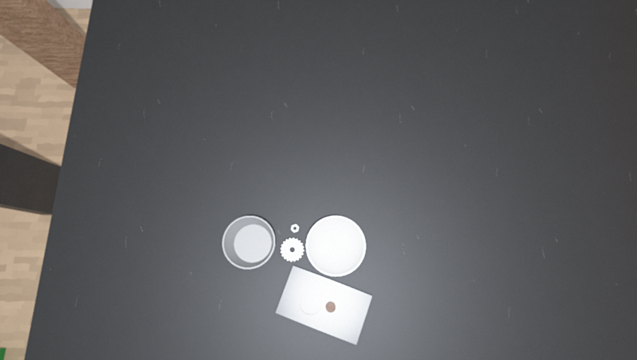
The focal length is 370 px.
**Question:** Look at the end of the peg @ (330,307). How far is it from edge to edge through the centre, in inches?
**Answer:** 1.0 inches.

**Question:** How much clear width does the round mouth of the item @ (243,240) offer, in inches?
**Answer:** 4.4 inches.

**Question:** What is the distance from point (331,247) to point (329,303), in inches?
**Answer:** 4.9 inches.

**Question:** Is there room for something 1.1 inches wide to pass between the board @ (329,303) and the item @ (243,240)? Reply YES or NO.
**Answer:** YES.

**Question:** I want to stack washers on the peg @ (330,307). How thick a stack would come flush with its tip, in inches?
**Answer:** 0.4 inches.

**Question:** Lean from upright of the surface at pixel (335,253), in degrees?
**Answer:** 90°.

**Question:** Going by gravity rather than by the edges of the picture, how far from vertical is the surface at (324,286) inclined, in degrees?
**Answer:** 90°.

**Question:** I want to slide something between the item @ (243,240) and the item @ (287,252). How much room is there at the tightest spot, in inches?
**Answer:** 0.7 inches.

